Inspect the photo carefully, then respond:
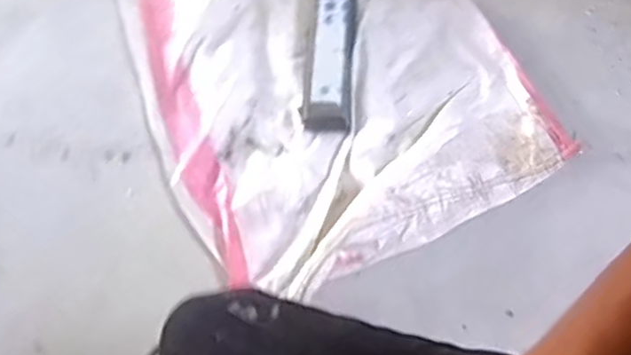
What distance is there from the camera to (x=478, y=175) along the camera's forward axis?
1101 millimetres

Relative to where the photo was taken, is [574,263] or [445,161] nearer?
[574,263]

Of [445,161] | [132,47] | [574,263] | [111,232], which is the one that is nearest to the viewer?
[574,263]

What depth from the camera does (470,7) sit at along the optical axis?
4.047 ft

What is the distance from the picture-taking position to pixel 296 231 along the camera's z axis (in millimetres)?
1137

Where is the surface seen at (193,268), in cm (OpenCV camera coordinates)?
(-19.8, 15.1, 124.5)

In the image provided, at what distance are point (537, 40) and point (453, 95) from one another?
20.2 centimetres

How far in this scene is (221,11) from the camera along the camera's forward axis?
1.334 metres

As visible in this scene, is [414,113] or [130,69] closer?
[414,113]

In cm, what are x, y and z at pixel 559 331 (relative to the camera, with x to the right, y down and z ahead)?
(14.8, 9.4, 38.8)

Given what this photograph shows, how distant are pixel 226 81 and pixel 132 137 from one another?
191 mm

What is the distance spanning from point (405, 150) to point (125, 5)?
0.694m

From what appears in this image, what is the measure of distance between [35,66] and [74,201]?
0.326 m

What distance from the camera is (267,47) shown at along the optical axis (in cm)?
131.5

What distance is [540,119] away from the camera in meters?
1.111

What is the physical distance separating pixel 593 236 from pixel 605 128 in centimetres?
20.7

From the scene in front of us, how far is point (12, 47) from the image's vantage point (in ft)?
4.696

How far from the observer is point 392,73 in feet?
3.987

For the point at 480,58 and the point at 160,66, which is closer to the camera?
the point at 480,58

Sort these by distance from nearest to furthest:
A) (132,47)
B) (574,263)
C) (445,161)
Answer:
1. (574,263)
2. (445,161)
3. (132,47)

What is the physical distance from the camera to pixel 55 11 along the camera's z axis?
1455 millimetres

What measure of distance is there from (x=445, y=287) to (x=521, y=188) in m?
0.211

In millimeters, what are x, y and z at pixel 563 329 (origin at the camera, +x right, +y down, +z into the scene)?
(150, 93, 387)
